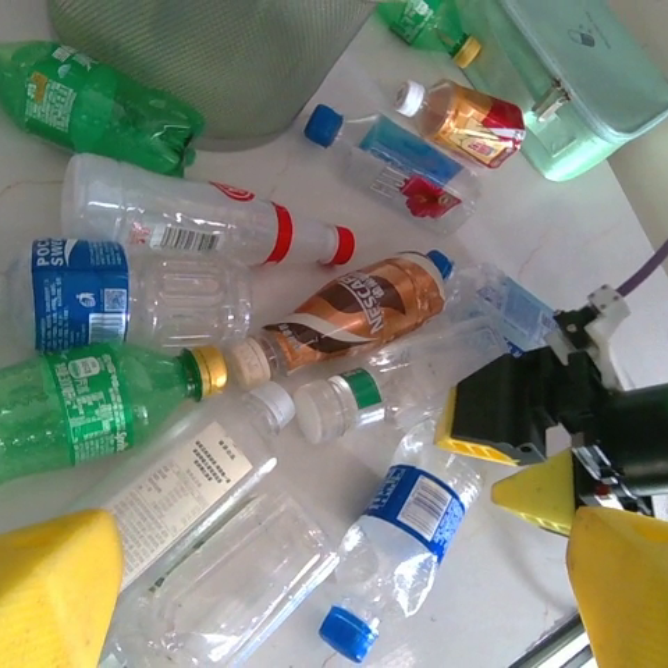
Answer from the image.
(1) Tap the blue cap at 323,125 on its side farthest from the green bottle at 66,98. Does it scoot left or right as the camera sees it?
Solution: left
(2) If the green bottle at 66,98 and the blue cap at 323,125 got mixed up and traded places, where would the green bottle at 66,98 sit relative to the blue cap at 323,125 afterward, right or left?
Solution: right
